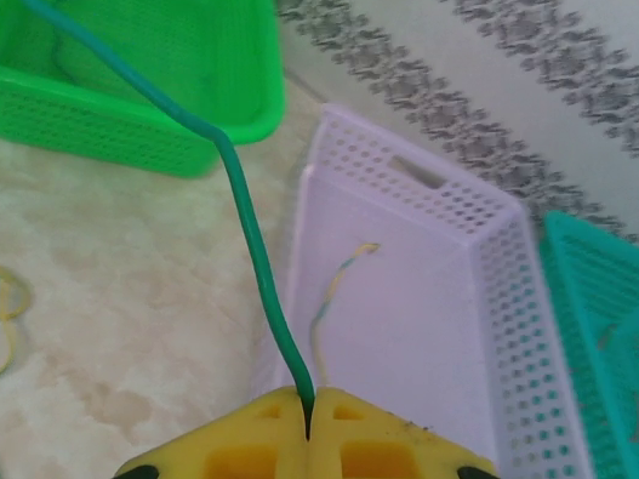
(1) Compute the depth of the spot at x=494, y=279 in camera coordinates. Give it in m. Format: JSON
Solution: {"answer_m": 0.518}
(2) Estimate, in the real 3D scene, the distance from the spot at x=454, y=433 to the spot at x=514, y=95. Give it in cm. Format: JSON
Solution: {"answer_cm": 37.1}
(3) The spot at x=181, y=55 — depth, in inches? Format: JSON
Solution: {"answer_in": 20.3}
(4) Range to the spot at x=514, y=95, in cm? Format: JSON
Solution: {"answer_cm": 54.3}
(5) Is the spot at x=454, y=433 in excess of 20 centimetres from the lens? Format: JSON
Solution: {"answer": true}
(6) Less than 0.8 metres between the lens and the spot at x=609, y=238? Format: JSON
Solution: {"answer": true}
